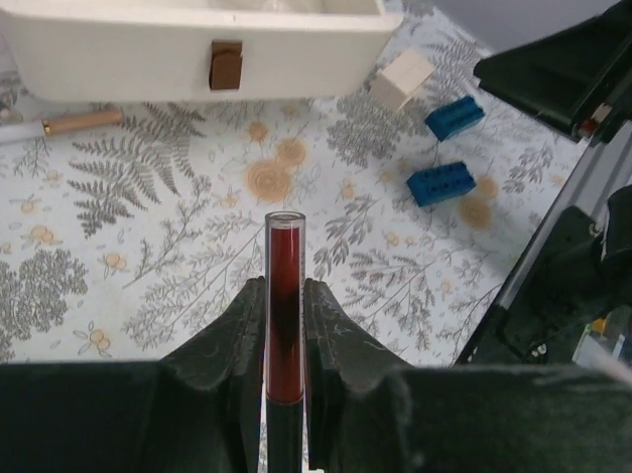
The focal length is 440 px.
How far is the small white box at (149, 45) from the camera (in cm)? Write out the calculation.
True size ≈ 25.3 cm
Endpoints: (8, 45), (384, 45)
Apparent size = 384 − 8 = 376 px
Distance = focal length × true size / apparent size = 440 × 25.3 / 376 = 29.6 cm
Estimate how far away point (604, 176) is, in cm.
52.7
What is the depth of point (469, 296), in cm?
41.3
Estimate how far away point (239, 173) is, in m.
0.40
